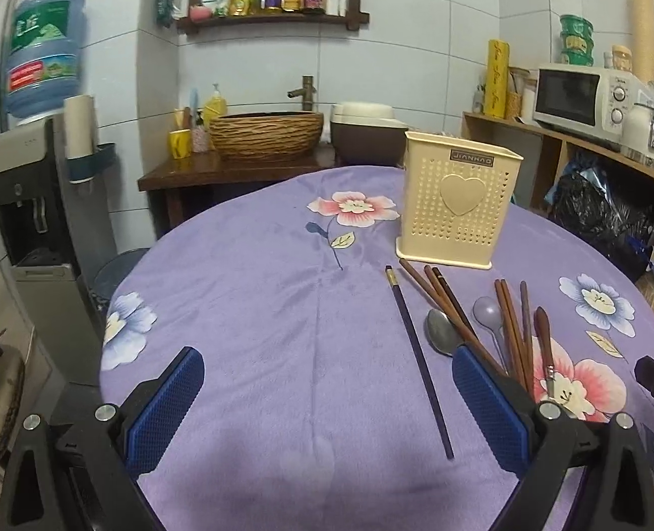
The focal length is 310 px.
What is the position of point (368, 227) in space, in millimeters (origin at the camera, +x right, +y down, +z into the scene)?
(64, -58, 465)

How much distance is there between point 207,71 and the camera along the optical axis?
1018 millimetres

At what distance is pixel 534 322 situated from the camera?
0.279 meters

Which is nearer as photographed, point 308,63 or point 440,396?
point 440,396

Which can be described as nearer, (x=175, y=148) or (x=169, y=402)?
(x=169, y=402)

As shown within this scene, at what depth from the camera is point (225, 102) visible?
1.078 meters

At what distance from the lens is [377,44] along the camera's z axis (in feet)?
3.454

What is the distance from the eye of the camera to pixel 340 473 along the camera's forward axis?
0.160 m

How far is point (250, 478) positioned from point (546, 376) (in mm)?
255

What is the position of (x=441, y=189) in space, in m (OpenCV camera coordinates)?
(0.132, -0.087, 0.332)

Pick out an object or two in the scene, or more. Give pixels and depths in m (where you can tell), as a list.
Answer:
- cream perforated utensil holder [457,209]: 0.341 m
- microwave [585,100]
- purple flowered tablecloth [276,324]: 0.278 m
- lilac plastic spoon [489,311]: 0.279 m
- basket sink [266,132]: 0.806 m
- metal spoon [440,332]: 0.263 m

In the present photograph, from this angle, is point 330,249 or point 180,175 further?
point 180,175

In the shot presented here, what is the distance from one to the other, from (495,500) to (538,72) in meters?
1.317

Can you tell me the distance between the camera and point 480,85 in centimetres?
115.2

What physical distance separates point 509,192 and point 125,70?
1021mm

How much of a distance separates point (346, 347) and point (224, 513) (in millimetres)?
165

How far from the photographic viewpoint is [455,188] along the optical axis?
12.88 inches

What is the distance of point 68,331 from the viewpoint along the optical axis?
2.406 ft
